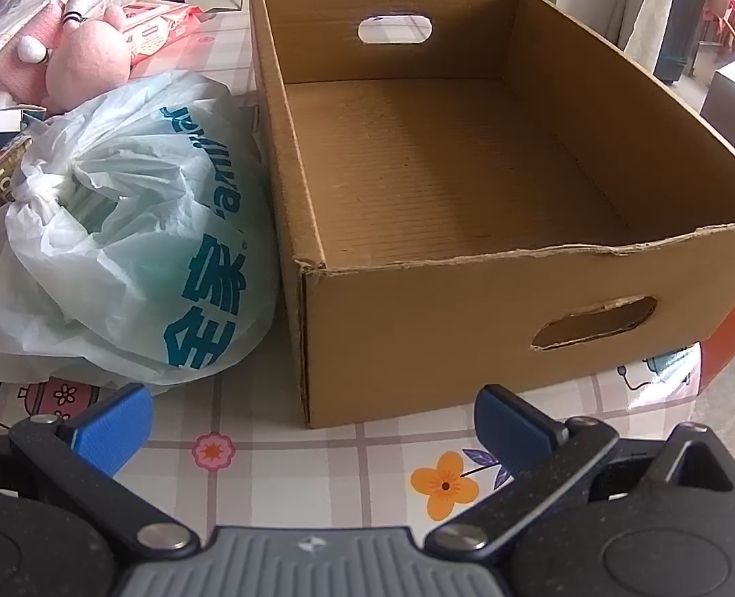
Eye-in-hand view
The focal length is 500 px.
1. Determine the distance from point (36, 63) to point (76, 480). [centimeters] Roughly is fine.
About 53 cm
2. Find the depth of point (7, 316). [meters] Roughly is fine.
About 0.21 m
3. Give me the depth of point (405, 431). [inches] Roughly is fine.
About 11 in
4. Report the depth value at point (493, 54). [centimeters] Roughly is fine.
About 50 cm
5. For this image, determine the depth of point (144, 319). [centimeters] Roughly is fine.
About 23 cm
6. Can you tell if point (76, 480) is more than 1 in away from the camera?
Yes
